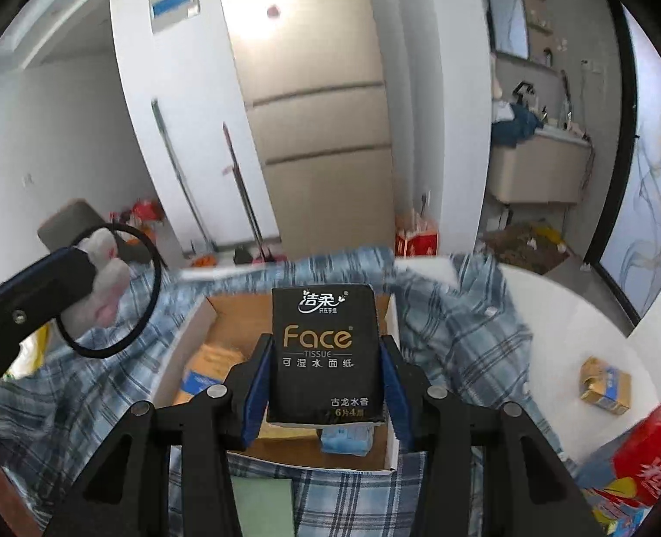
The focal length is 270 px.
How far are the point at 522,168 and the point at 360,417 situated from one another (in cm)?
139.6

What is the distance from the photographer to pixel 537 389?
20.0cm

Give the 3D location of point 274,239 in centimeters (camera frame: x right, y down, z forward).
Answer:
(-38.2, -19.7, 178.0)

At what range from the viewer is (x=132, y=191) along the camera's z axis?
240.4 cm

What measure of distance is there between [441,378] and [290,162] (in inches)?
36.99

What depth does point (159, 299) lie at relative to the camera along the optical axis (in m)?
0.382

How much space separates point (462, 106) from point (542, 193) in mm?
696

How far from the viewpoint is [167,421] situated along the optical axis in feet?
0.200

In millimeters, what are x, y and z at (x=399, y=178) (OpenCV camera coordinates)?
(429, -554, 1551)

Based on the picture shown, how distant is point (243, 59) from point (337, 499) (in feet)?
3.677

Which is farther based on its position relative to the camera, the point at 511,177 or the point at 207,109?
the point at 207,109

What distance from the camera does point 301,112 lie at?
84.4 cm

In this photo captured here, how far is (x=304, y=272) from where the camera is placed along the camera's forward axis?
1.262ft

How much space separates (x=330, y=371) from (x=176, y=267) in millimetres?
2021

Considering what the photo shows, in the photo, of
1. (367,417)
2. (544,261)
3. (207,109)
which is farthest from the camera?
(544,261)

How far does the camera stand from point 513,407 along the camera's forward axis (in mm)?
60

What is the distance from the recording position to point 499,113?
2.855 ft

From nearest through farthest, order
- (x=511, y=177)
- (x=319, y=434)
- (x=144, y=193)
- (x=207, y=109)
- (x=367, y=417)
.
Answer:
(x=367, y=417), (x=319, y=434), (x=511, y=177), (x=207, y=109), (x=144, y=193)

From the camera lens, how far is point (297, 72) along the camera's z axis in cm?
74.2

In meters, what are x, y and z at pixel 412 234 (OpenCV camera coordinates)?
(0.414, -0.175, 1.304)

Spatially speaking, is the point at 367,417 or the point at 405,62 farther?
the point at 405,62

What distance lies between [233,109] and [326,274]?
1.339m

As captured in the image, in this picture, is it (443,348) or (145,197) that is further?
(145,197)
